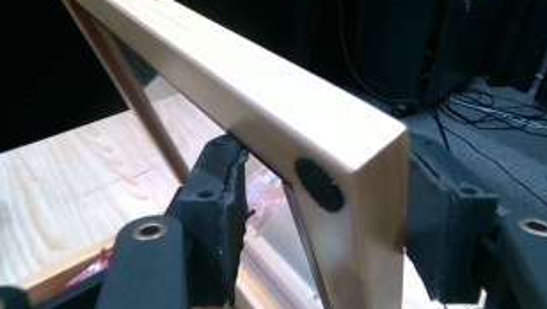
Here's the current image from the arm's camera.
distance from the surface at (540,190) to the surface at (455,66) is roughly 2 feet
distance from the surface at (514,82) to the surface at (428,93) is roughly 2 feet
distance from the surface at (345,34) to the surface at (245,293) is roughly 5 feet
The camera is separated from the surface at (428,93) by 5 feet.
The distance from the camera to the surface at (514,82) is 6 feet.
